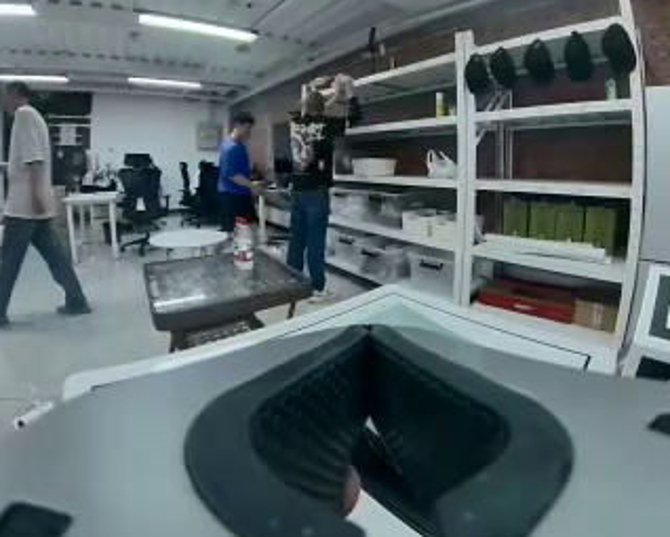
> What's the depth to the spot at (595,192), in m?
1.243 m
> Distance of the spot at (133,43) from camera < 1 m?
no
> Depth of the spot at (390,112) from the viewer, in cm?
286.0 cm
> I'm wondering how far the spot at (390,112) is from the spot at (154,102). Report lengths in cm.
535.5 cm
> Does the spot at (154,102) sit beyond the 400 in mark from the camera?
no
